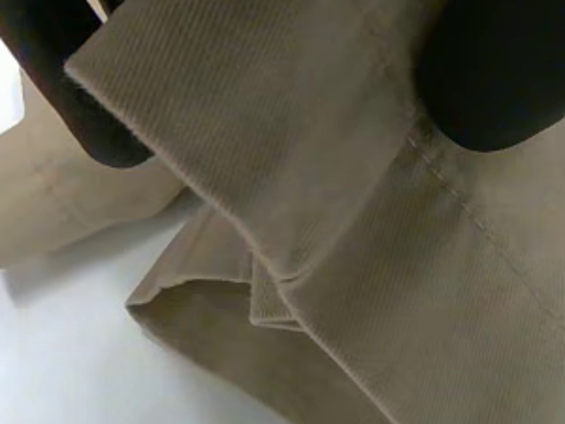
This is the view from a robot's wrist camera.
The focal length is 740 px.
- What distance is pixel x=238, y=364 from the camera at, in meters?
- 0.204 meters.
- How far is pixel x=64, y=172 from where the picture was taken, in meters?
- 0.221 meters.
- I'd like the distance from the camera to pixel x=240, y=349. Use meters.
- 0.206 meters.
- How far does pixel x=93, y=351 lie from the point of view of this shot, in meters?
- 0.224 meters.
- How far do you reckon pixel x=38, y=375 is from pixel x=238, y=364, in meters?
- 0.066 meters.
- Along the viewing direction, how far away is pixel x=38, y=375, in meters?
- 0.227 meters.
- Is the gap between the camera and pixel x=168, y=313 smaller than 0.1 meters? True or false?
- False.
